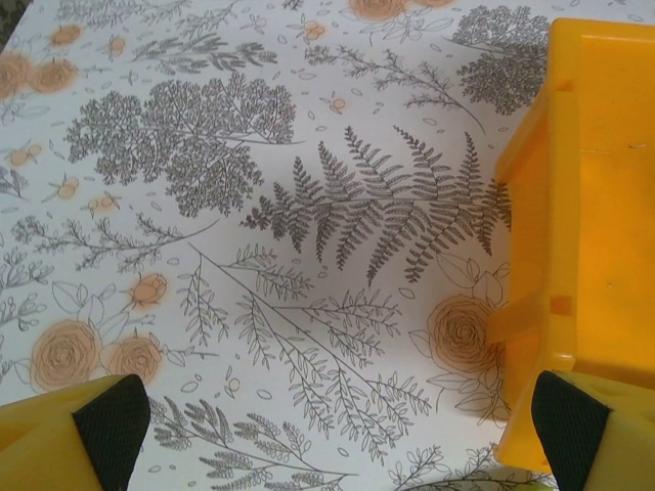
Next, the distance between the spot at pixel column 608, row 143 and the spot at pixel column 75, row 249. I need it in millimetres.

around 319 millimeters

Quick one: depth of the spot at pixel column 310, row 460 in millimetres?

around 190 millimeters

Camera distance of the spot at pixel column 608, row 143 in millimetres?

around 225 millimeters

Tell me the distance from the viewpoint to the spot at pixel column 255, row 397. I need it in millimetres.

around 202 millimeters

